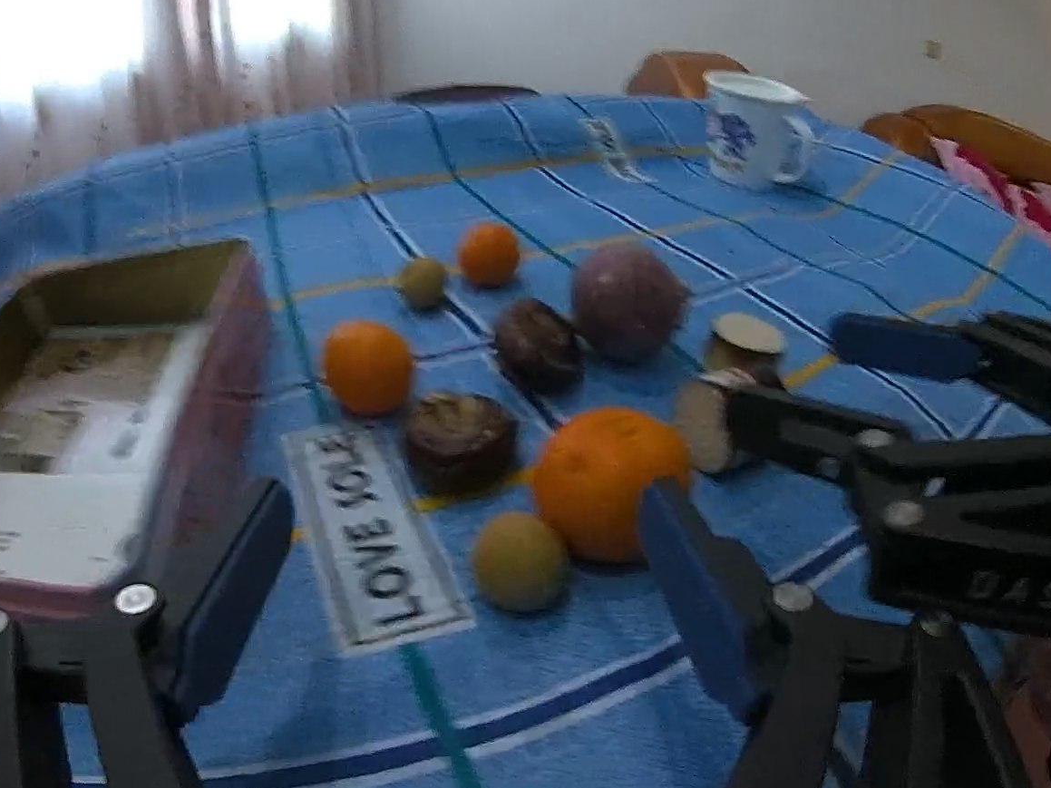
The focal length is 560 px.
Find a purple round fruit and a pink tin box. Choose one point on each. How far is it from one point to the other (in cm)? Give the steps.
Purple round fruit: at (627, 304), depth ≈ 20.9 cm
Pink tin box: at (73, 447), depth ≈ 19.2 cm
Difference in the image plane ≈ 23.9 cm
Depth difference = 20.9 - 19.2 = 1.7 cm
Straight-line distance = √(difference in the image plane² + depth difference²) = √(23.9² + 1.7²) = 24.0 cm
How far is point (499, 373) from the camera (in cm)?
23.1
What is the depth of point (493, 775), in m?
0.098
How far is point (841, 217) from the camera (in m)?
0.390
